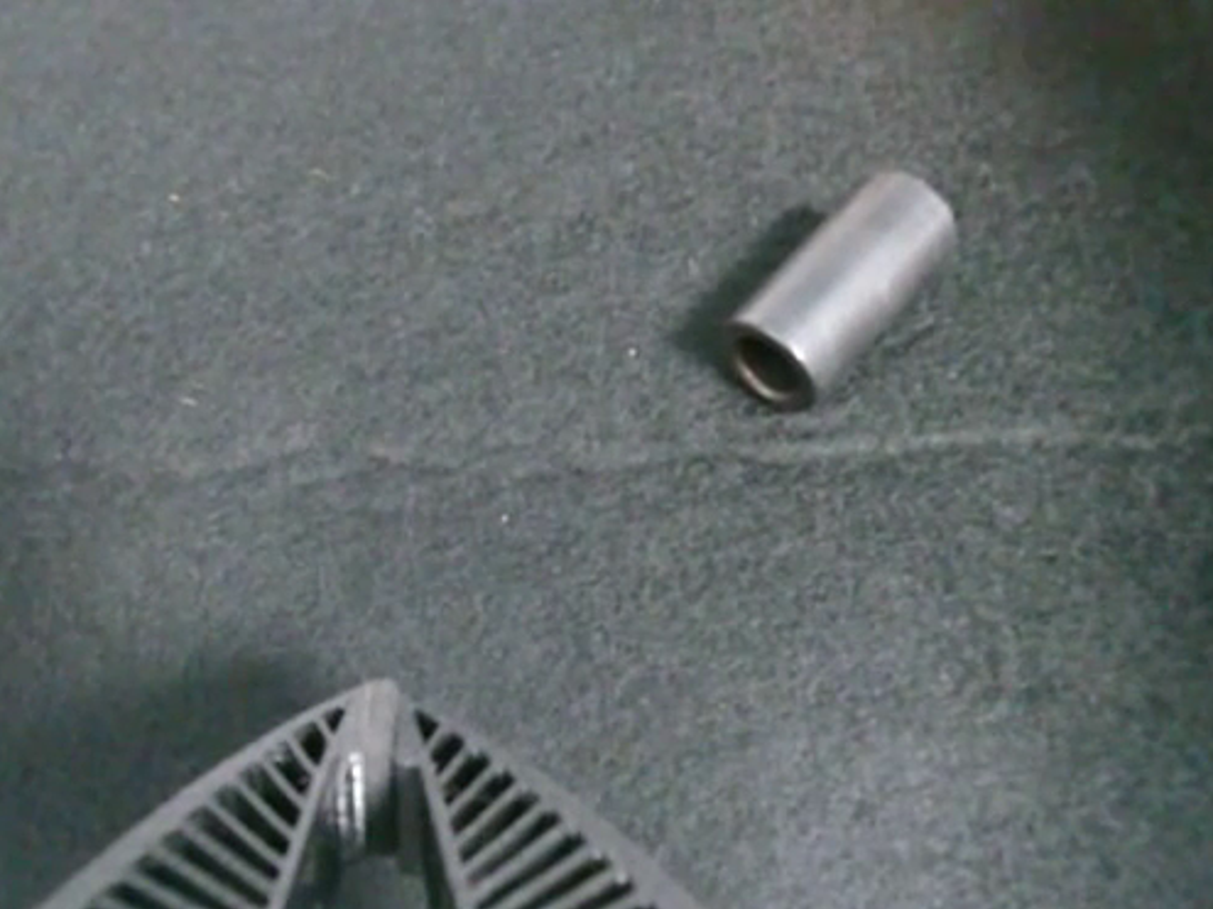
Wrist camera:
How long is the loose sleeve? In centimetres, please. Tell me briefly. About 4.0 cm.
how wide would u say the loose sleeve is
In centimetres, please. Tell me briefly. About 1.8 cm, judging by the image.
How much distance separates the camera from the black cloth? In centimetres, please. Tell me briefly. The black cloth sits about 18.4 cm away.
